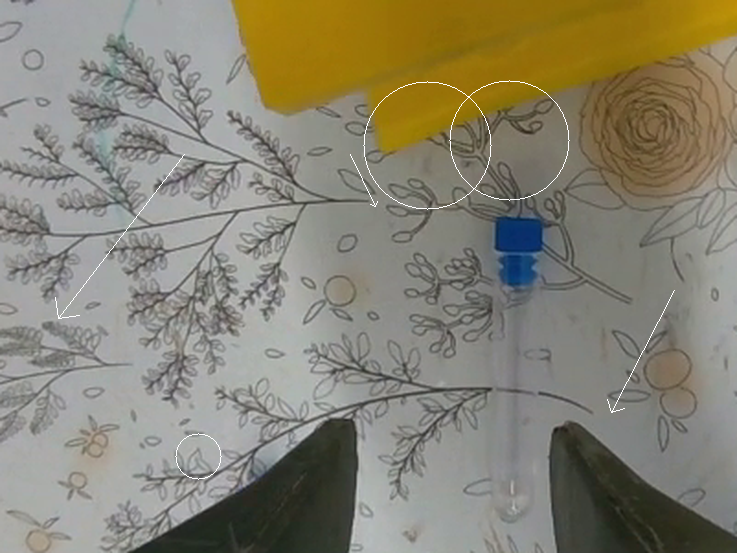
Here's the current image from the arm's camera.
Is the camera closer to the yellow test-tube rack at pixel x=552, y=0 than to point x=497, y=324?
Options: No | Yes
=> Yes
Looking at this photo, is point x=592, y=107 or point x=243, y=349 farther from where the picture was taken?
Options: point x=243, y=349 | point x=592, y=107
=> point x=243, y=349
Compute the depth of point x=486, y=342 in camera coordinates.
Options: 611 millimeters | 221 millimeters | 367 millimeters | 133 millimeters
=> 221 millimeters
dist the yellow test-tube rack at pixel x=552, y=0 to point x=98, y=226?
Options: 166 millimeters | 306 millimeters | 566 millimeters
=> 166 millimeters
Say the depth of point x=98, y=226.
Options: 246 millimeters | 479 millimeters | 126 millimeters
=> 246 millimeters
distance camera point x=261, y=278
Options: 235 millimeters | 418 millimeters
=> 235 millimeters
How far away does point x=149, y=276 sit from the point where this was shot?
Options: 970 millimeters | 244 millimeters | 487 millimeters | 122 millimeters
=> 244 millimeters
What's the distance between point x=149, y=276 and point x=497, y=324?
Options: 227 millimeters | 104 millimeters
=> 104 millimeters
